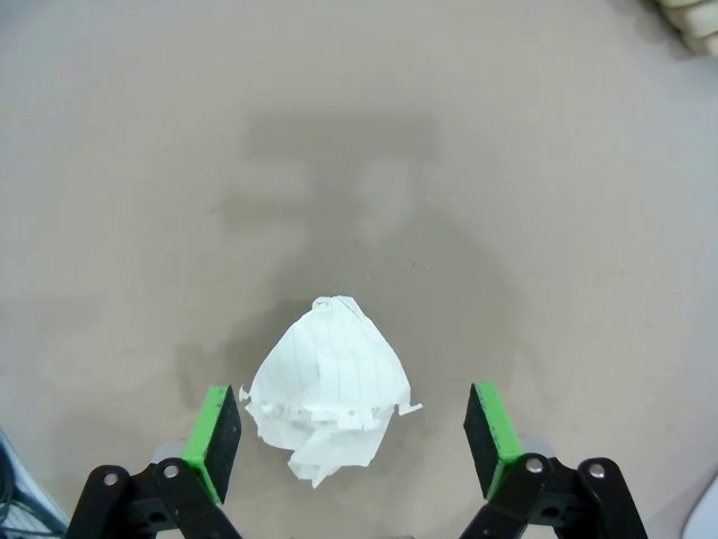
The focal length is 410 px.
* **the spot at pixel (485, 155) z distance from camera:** 16.3 cm
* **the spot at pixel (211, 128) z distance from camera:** 15.5 cm
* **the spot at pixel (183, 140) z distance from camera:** 15.5 cm
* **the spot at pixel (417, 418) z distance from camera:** 18.3 cm
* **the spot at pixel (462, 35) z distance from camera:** 15.3 cm
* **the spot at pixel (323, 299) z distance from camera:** 15.8 cm
